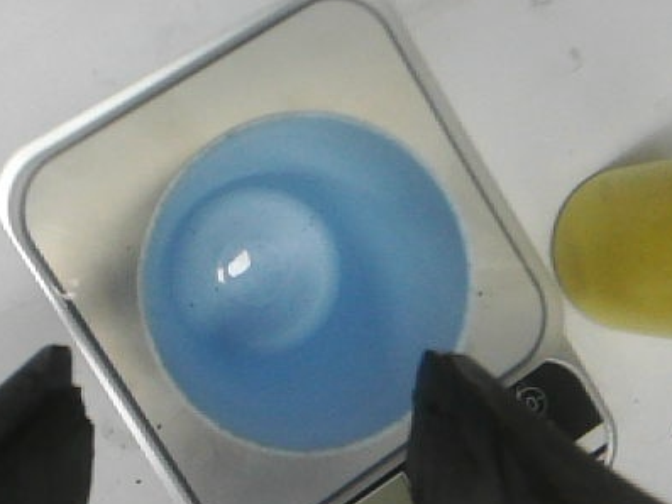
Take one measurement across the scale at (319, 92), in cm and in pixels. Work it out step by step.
Actual size ≈ 14.2 cm
Edges: (134, 432), (509, 210)
Size in pixels = √((509 - 134)² + (432 - 210)²) = 436 px
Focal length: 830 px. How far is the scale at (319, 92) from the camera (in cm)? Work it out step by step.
Distance = focal length × actual size / size in pixels = 830 × 14.2 / 436 = 27.0 cm
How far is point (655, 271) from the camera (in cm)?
26.3
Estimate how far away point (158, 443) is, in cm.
25.7
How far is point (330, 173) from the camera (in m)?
0.203
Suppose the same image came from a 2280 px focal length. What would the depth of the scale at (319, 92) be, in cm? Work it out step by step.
Distance = focal length × actual size / size in pixels = 2280 × 14.2 / 436 = 74.3 cm
